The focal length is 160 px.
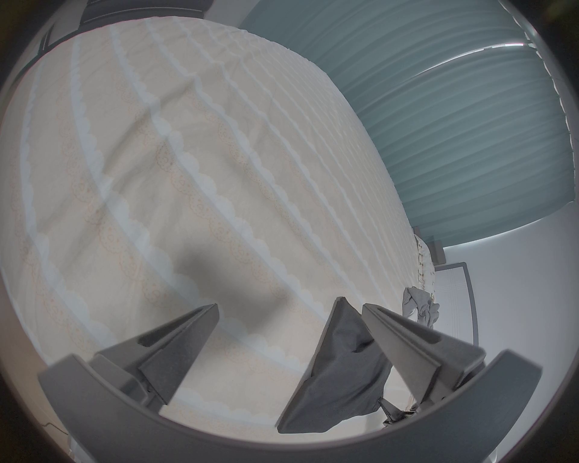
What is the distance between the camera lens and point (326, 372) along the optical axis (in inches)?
6.32

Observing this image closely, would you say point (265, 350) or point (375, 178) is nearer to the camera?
point (265, 350)

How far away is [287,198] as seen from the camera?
0.682 feet

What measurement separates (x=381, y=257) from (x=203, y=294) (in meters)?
0.443

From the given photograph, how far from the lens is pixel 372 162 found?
659mm

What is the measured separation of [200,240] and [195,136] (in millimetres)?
114

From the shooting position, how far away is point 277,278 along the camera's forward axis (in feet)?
0.553

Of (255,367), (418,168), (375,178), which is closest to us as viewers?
(255,367)

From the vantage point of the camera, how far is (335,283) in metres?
0.234

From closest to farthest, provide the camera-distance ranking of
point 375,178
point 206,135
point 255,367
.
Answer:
point 255,367 < point 206,135 < point 375,178

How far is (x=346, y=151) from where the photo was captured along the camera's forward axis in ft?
1.397

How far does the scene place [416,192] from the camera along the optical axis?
120.6 centimetres

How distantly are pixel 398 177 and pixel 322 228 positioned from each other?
147.3cm

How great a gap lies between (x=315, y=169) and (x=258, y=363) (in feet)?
0.978

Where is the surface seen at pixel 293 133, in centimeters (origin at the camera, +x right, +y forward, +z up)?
(1.0, 26.0, 18.1)

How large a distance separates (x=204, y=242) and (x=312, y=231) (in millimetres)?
147

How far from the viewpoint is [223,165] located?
0.156m

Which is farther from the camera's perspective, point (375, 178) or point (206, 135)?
point (375, 178)

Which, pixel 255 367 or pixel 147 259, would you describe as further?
pixel 255 367

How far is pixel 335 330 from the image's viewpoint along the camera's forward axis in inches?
7.47

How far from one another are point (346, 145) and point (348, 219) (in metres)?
0.293

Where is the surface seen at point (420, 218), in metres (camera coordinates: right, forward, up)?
(1.370, 1.319, 0.139)

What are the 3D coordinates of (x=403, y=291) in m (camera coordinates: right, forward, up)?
(0.475, 0.530, -0.249)
